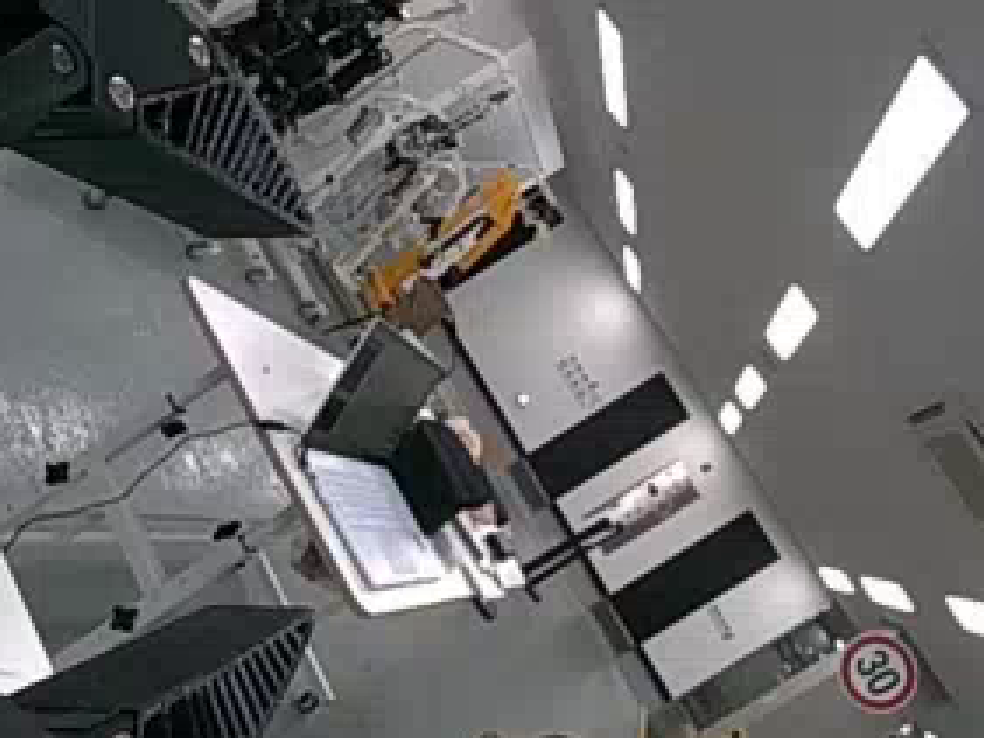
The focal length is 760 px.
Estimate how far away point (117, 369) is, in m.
2.33
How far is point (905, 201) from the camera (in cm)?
324.8
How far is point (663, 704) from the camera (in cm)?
999.8
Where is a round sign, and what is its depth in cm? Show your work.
Location: (880, 662)
Edge pixels: (850, 643), (910, 702)
Apparent span = √((910 − 850)² + (702 − 643)²) = 84 px
True span ≈ 48.3 cm
Depth = focal length × true span ÷ apparent span = 760 × 48.3 ÷ 84 = 437.0 cm
